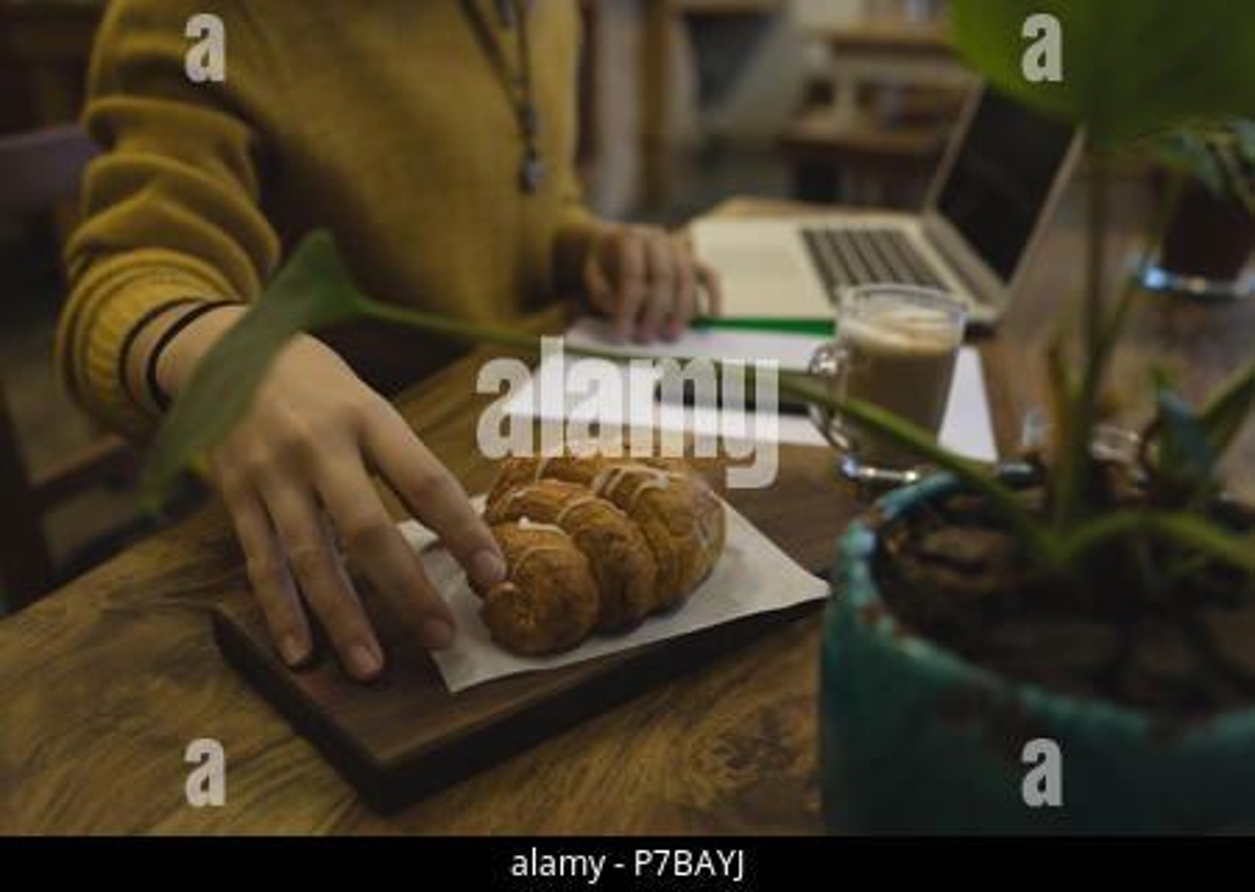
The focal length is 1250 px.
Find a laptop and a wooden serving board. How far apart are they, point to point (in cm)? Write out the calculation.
Laptop: at (910, 246), depth ≈ 101.6 cm
Wooden serving board: at (534, 703), depth ≈ 47.6 cm
Gap across the image ≈ 37.2 cm
Depth gap = 101.6 - 47.6 = 54.0 cm
Straight-line distance = √(gap across the image² + depth gap²) = √(37.2² + 54.0²) = 65.6 cm
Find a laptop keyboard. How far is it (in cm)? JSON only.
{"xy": [865, 257], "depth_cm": 97.6}
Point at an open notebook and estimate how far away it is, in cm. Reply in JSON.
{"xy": [718, 419], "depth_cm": 71.0}
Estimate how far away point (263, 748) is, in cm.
47.6
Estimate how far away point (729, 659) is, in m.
0.523
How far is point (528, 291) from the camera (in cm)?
94.9
